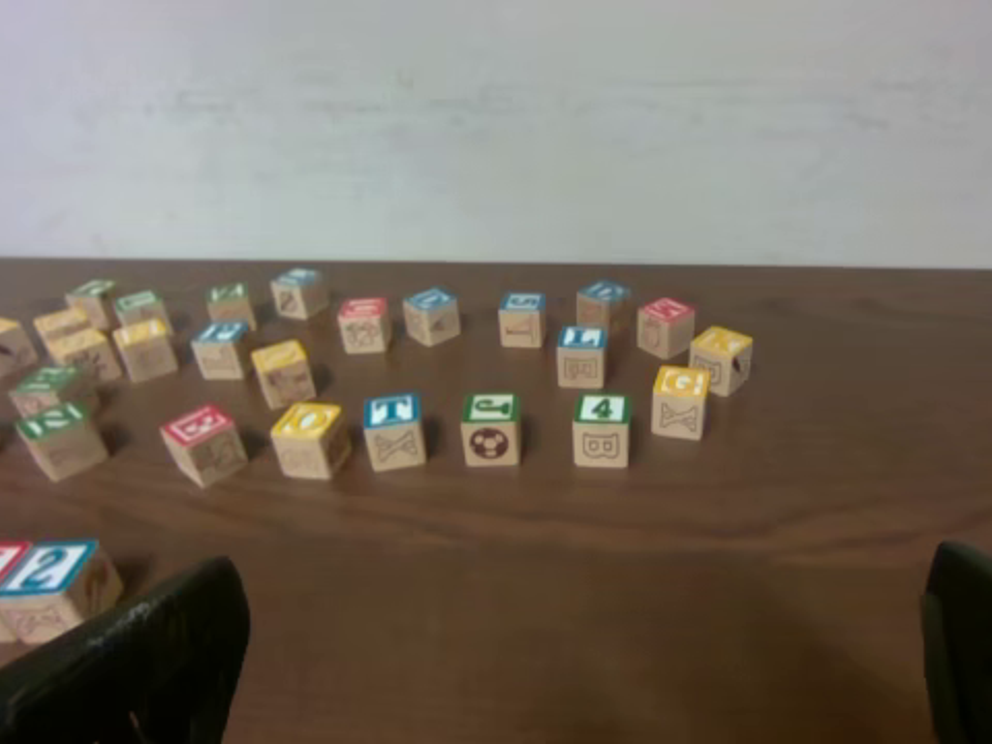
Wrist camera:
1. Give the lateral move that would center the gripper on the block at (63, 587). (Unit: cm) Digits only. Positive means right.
-20.8
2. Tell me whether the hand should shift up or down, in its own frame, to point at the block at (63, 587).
down
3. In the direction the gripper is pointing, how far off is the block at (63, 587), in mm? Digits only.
135
